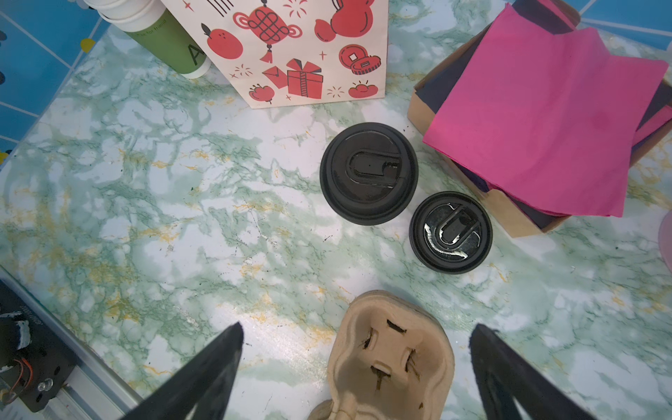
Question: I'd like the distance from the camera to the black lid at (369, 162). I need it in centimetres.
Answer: approximately 19.7 centimetres

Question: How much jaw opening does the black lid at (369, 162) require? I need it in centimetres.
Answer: approximately 8.4 centimetres

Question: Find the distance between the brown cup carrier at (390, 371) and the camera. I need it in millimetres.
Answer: approximately 243 millimetres

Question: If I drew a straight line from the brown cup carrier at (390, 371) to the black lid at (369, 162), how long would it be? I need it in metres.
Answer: approximately 0.202 metres

